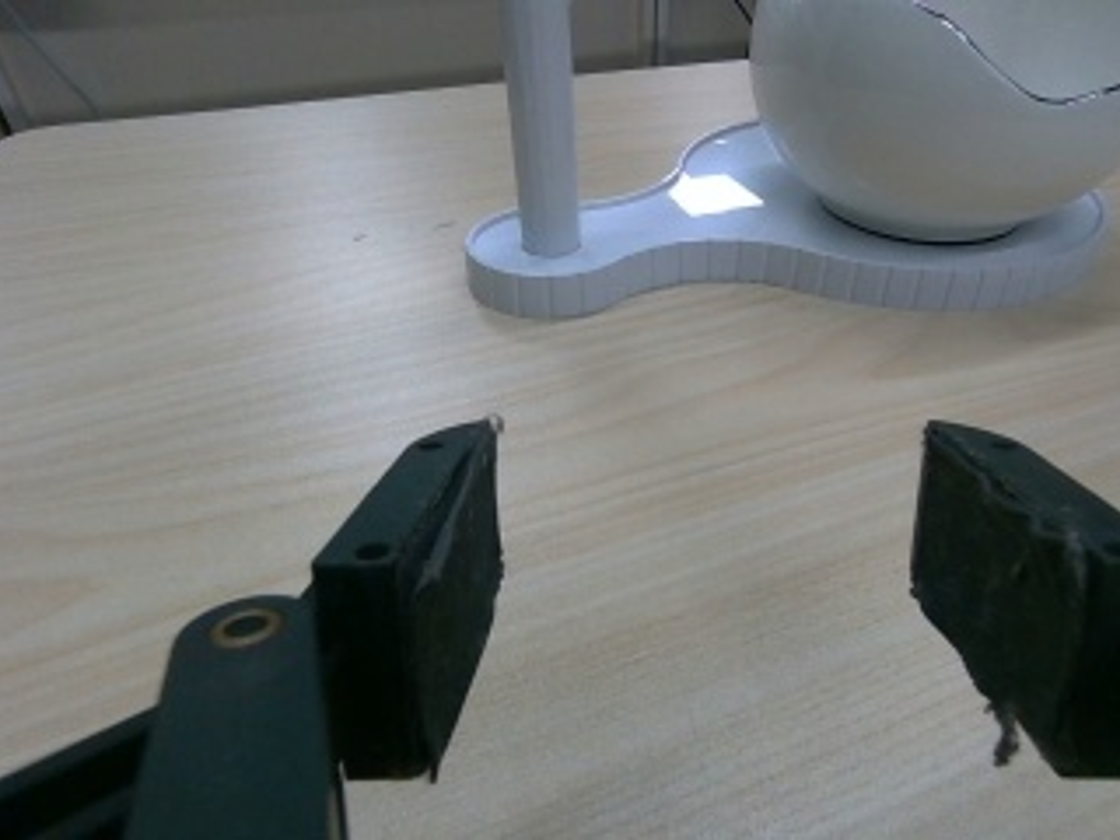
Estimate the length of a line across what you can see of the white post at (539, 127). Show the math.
Real size: about 1.8 cm
Endpoints: (513, 129), (572, 125)
Apparent size = sqrt((572 - 513)^2 + (129 - 125)^2) = 59 px
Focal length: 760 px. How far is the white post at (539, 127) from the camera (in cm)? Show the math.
Distance = focal length * real size / apparent size = 760 * 1.8 / 59 = 23.2 cm
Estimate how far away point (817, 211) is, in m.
0.28
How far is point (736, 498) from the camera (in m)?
0.18
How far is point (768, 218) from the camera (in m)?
0.27
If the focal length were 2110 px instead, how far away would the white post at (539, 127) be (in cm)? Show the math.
Distance = focal length * real size / apparent size = 2110 * 1.8 / 59 = 64.4 cm
